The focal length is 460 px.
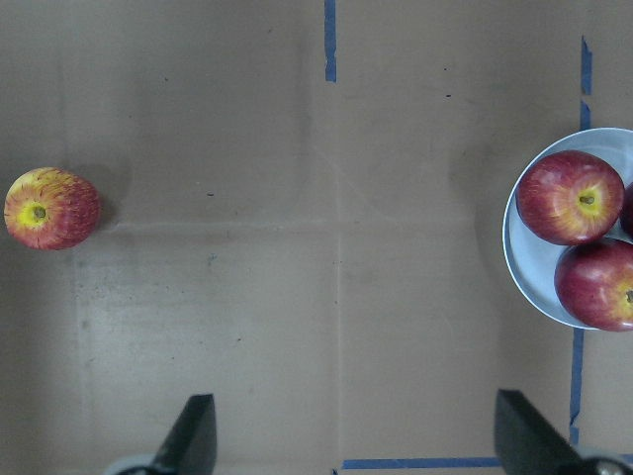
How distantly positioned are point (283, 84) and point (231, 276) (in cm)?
18.7

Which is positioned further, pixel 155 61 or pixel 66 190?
pixel 155 61

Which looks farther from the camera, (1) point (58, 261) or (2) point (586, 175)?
(1) point (58, 261)

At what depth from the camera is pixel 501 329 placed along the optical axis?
445mm

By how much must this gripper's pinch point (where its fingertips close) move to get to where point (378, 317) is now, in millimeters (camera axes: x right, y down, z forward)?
(46, 18, 284)

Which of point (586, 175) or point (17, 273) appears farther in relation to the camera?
point (17, 273)

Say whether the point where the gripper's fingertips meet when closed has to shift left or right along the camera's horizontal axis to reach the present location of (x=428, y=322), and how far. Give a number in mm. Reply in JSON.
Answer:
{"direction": "right", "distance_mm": 95}

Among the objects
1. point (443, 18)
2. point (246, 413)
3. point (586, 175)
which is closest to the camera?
point (586, 175)

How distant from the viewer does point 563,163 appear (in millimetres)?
366

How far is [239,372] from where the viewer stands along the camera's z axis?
450mm

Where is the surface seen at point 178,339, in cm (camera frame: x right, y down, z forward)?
(-13.6, 9.8, 44.7)

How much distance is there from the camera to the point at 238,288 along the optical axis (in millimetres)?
443

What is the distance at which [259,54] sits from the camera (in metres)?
0.422

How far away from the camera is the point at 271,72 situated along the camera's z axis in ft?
1.389

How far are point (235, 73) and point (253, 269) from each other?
0.601 ft

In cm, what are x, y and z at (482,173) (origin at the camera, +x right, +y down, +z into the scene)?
(15.5, -6.1, 43.1)

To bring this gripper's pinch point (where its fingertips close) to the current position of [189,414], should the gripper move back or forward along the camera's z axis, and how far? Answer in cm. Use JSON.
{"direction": "back", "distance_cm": 2.9}

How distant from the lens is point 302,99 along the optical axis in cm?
42.6

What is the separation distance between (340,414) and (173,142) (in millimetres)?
308

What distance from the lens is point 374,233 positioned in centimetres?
43.7

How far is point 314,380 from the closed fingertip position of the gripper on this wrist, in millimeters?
302

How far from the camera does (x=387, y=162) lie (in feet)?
1.414

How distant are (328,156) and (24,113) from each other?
0.945 ft

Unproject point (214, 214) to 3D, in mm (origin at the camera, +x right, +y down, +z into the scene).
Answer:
(-98, -23, 436)

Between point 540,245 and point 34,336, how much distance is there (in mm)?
494

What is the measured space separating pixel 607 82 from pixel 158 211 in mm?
436

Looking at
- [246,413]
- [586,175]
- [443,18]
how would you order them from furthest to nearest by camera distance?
[246,413] > [443,18] > [586,175]
